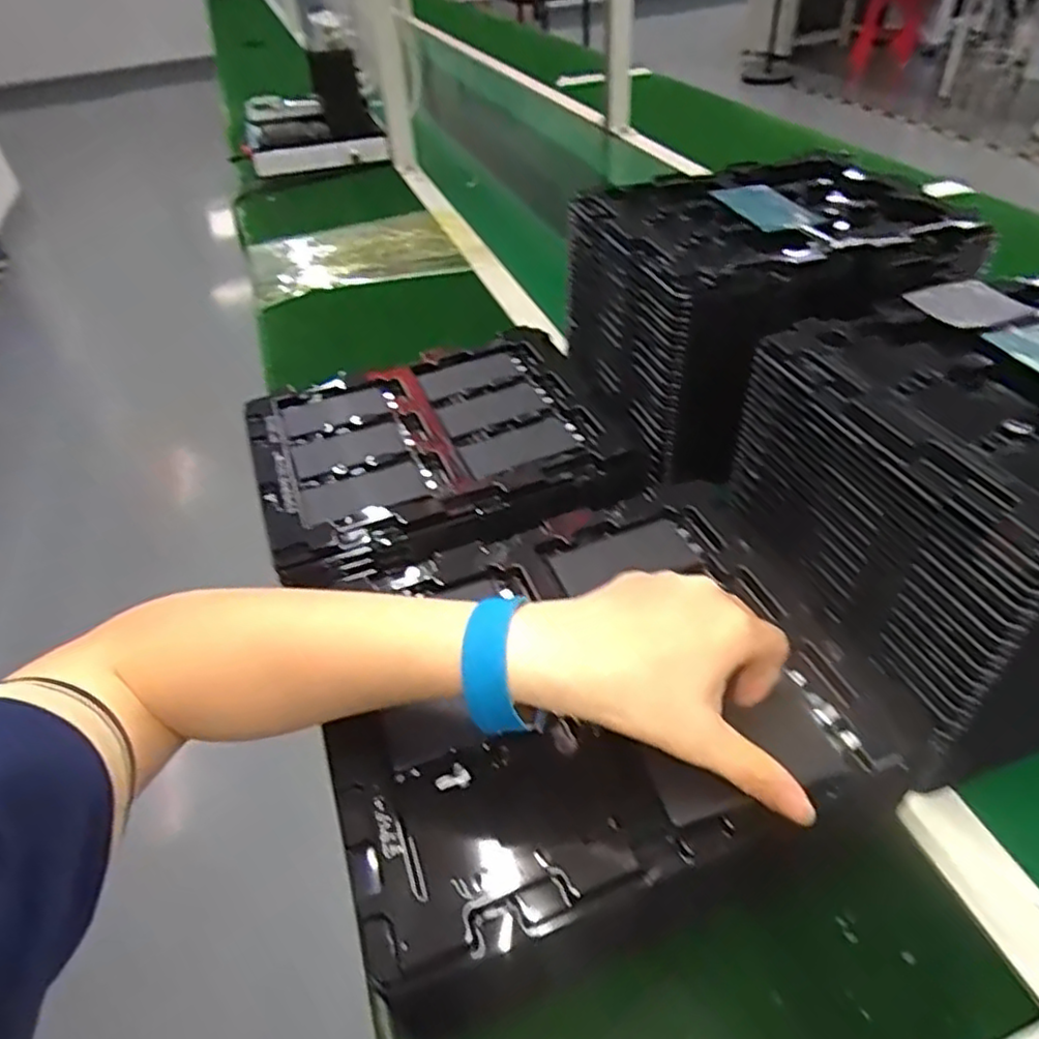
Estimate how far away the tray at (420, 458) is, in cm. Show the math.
Edges: (268, 545), (640, 444)
Physical size ≈ 30.5 cm
Size in pixels = √((640 − 268)² + (545 − 444)²) = 385 px
Focal length ≈ 710 px
Depth = focal length × physical size ÷ size in pixels = 710 × 30.5 ÷ 385 = 56.2 cm
